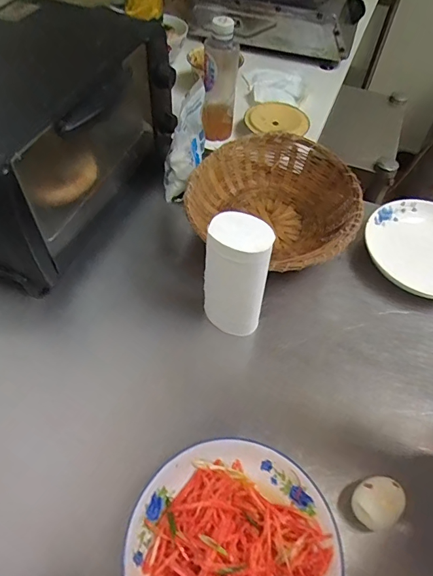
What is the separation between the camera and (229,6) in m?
0.830

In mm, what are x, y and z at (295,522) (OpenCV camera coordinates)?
(75, 222, 393)

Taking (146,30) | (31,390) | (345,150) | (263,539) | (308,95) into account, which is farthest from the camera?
(345,150)

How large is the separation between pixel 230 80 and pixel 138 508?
612 millimetres

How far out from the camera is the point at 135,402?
0.477m

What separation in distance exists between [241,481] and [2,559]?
23.0 cm

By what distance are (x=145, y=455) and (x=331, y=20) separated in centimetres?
88.3

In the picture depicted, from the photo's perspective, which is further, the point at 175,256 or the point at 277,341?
the point at 175,256

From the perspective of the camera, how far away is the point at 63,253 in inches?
21.10

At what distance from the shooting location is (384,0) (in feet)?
3.909

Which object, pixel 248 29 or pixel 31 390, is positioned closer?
pixel 31 390

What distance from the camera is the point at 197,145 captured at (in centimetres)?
63.5

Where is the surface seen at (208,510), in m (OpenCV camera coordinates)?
(-0.007, 0.203, 0.379)

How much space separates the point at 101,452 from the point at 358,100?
2.931ft

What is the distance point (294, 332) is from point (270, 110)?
416mm

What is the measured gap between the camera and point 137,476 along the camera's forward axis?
1.452 ft

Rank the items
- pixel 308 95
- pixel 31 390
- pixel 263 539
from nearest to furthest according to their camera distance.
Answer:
1. pixel 263 539
2. pixel 31 390
3. pixel 308 95

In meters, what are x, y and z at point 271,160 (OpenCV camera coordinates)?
(0.087, -0.200, 0.654)

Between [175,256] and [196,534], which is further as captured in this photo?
[175,256]

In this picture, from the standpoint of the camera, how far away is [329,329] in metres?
0.540

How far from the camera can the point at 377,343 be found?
0.526 metres

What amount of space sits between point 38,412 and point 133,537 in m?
0.180

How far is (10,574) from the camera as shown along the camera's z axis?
1.232 feet
